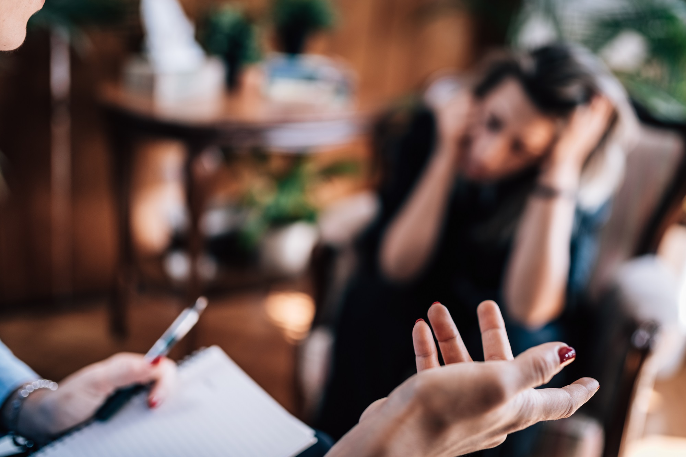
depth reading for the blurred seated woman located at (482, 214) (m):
1.44
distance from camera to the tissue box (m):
1.66
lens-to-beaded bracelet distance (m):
0.94
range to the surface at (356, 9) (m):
2.25
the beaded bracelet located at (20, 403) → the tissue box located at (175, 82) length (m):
0.87
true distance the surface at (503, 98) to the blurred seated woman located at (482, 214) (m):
0.22
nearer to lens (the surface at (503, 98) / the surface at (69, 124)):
surface at (503, 98)
